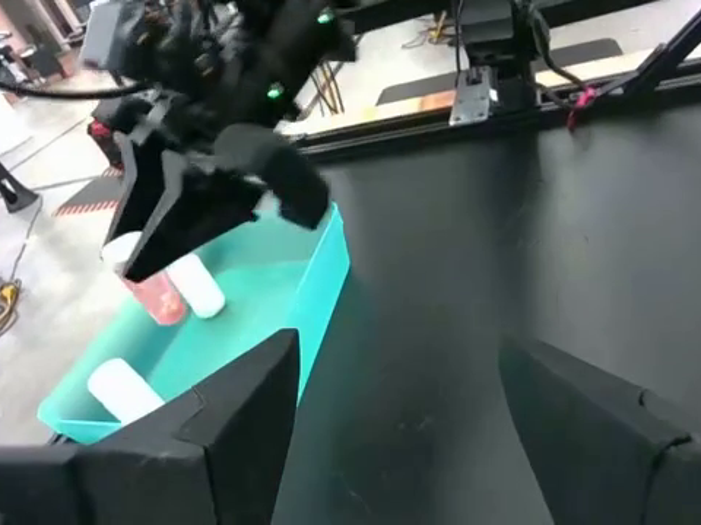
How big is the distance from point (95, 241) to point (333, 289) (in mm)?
2718

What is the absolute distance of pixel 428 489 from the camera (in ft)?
0.949

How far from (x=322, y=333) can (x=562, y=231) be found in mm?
237

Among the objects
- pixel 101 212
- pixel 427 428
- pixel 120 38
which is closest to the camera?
pixel 120 38

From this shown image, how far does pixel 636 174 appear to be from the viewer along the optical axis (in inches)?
17.88

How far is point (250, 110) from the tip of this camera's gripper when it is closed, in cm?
21.0

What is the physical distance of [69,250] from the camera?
2736mm

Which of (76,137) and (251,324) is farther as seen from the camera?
(76,137)

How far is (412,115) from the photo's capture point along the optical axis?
2.248ft

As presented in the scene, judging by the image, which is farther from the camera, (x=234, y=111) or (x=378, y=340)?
(x=378, y=340)

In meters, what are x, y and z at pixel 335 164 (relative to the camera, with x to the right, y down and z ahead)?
(-0.022, -0.140, 0.676)

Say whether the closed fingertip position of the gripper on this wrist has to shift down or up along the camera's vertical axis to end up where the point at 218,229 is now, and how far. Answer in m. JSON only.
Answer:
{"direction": "up", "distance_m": 0.040}

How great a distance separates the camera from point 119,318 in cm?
43.2

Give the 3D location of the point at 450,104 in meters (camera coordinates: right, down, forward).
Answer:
(0.148, -0.235, 0.698)

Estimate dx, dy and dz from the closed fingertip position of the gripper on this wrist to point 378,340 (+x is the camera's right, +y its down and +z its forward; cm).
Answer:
(1.2, 4.5, 28.6)

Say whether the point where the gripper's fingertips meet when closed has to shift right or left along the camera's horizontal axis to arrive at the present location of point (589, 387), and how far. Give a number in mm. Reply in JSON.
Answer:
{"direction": "right", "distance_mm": 26}

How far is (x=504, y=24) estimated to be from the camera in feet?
1.690

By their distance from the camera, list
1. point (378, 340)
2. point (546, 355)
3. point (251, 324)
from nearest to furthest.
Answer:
point (546, 355), point (378, 340), point (251, 324)

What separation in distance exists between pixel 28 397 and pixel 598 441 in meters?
2.232

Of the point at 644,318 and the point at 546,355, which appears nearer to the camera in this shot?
the point at 546,355

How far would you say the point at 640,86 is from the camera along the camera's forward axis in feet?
1.748

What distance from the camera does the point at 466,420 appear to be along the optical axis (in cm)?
31.5

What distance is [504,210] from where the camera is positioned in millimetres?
475

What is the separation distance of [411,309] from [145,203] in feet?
0.748

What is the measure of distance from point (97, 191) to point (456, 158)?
3363 millimetres

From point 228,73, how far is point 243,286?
0.287 m

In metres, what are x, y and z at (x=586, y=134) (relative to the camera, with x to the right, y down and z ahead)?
(0.269, -0.146, 0.532)
